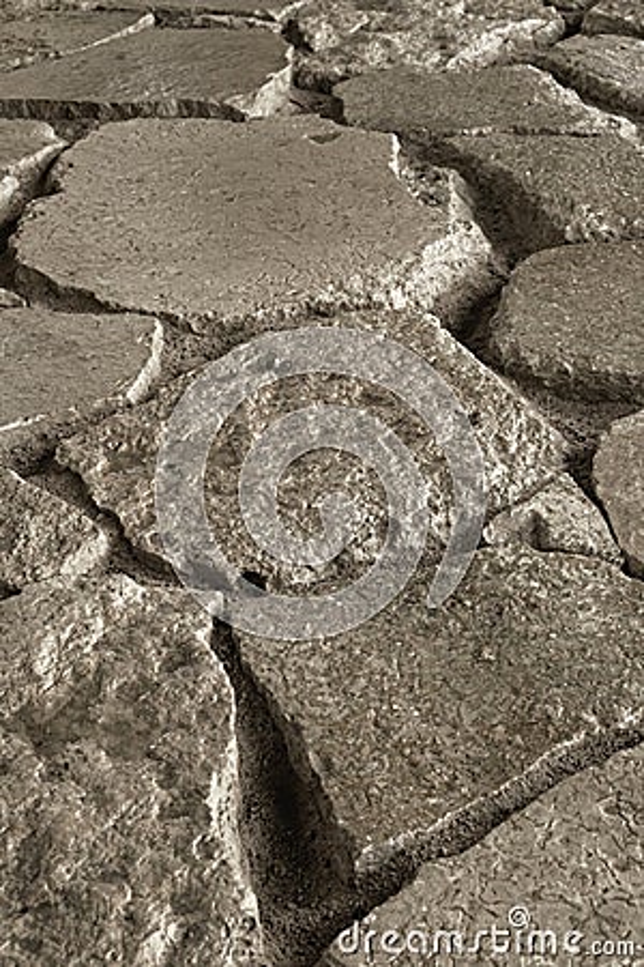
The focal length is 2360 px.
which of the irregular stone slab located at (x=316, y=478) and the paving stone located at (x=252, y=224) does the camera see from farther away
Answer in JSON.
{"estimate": "paving stone"}
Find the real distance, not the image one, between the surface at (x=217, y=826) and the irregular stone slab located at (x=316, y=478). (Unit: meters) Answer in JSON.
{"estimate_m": 0.40}
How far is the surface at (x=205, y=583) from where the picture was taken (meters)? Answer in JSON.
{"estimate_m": 1.90}
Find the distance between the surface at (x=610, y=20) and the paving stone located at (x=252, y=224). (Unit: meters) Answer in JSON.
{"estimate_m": 0.87}
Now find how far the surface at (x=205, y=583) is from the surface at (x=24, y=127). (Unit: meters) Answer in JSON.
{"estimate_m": 0.87}
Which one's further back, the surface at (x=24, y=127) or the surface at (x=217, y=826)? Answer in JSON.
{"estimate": "surface at (x=24, y=127)"}
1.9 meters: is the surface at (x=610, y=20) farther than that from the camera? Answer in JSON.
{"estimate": true}
